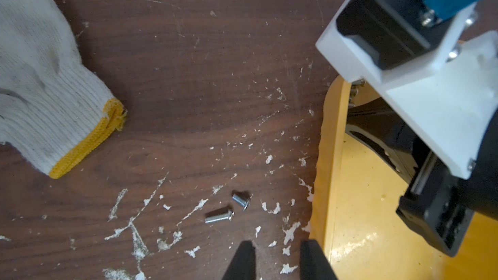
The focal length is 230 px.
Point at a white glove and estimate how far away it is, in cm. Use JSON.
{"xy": [24, 94], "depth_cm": 16.6}
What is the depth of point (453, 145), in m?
0.10
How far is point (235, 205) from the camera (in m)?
0.20
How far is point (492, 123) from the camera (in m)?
0.10
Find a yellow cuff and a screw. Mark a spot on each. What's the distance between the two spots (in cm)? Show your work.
Yellow cuff: at (112, 121), depth ≈ 17.6 cm
Screw: at (225, 216), depth ≈ 19.3 cm
Gap in the image plane ≈ 11.2 cm
Depth gap = 19.3 - 17.6 = 1.7 cm
Straight-line distance = sqrt(gap in the image plane^2 + depth gap^2) = sqrt(11.2^2 + 1.7^2) = 11.3 cm
